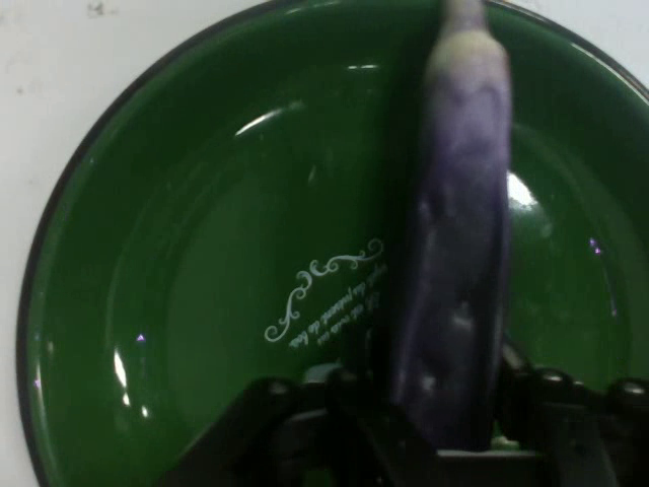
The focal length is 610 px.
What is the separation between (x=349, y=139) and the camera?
23.8 cm

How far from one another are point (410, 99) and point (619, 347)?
12.3cm

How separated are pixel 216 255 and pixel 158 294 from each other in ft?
0.085

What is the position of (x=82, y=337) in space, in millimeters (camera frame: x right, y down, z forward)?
(-84, 33, 214)

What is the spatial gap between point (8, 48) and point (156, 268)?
0.340ft

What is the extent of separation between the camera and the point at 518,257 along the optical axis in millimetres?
239

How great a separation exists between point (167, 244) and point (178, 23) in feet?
0.281

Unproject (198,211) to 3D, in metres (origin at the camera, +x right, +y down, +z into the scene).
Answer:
(-0.049, -0.012, 0.235)

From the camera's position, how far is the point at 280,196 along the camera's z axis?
23.6 cm

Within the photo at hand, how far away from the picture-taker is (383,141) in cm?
23.8

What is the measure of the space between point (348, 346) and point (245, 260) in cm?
5.1

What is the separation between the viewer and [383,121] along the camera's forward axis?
238 mm

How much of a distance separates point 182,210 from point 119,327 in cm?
4.9

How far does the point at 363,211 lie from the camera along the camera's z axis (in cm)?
23.7

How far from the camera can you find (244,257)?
233mm

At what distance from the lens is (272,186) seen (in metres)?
0.236

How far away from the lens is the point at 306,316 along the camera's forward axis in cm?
23.1

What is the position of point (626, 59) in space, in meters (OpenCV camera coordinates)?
(0.120, -0.073, 0.247)
